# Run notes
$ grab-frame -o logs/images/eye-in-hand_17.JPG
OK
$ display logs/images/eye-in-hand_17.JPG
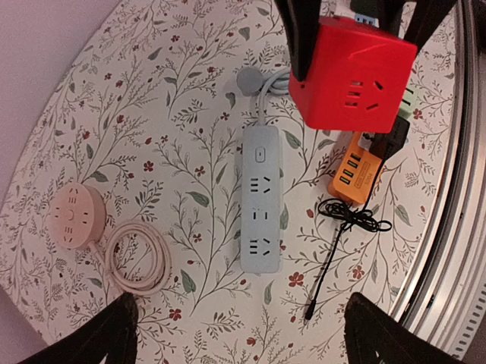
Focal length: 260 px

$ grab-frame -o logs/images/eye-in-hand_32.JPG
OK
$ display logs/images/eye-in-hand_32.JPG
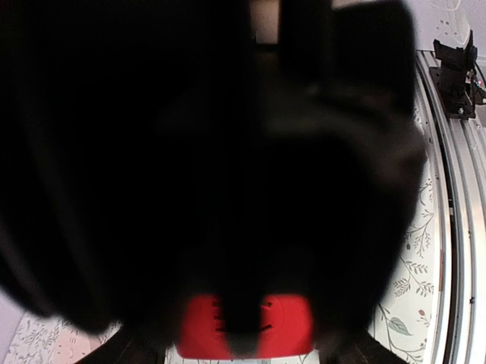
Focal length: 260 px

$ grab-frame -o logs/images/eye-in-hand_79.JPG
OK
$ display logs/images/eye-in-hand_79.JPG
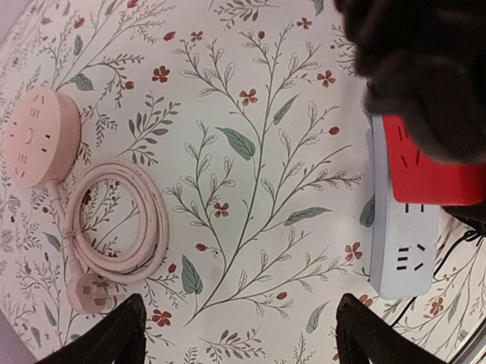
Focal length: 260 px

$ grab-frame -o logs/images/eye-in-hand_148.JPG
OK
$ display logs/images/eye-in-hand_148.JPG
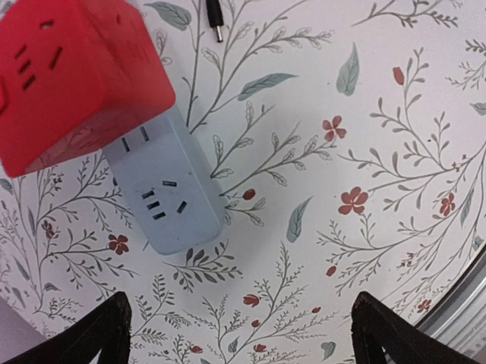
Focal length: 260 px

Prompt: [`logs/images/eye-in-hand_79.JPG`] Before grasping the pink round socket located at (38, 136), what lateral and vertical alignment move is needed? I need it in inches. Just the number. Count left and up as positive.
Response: (7.4, 1.7)

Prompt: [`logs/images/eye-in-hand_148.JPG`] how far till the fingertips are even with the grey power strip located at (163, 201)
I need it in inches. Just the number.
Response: 2.0

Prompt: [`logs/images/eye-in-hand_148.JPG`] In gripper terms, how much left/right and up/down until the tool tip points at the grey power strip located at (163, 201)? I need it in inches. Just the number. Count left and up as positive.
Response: (1.6, 0.9)

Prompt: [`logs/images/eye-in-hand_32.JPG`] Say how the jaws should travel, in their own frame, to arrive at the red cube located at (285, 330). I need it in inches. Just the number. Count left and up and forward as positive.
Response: (-0.6, -0.1, -0.3)

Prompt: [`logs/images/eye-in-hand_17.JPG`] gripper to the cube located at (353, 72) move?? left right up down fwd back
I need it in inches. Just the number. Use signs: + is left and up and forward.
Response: (-2.3, 3.4, 2.7)

